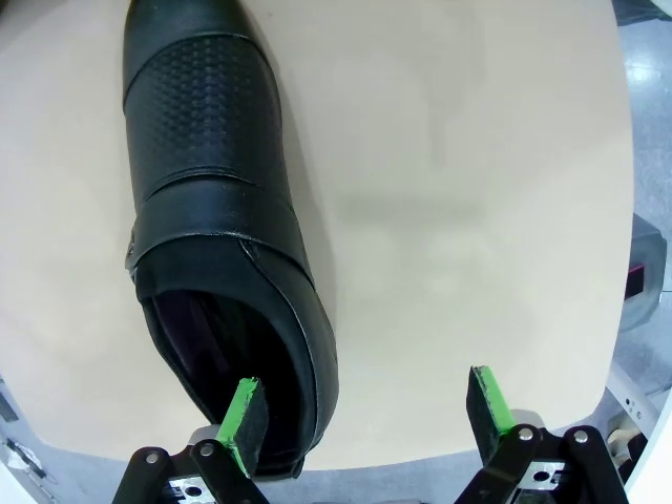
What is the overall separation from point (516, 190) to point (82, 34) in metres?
0.30

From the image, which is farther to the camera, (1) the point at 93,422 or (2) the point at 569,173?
(1) the point at 93,422

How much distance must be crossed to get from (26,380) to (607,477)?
44.7cm

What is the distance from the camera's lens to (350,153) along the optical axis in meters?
0.20

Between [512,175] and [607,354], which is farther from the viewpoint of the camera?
[607,354]

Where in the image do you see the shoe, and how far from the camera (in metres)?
(209, 179), 0.132 metres

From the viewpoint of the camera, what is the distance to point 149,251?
4.97 inches

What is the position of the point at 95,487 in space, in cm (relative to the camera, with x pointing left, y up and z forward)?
(154.9, -146.1, 178.4)

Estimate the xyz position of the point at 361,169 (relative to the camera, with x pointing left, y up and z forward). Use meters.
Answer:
(-0.015, 0.051, 0.208)

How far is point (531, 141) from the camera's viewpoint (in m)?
0.20

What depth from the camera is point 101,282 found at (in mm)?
240

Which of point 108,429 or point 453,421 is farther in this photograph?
point 108,429

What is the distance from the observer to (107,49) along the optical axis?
7.26 inches

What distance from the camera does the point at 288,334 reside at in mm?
140

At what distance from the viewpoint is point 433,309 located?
0.770 ft

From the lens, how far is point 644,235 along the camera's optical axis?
68.1 centimetres

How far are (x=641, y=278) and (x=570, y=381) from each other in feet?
2.35

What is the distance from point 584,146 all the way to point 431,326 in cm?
15.4
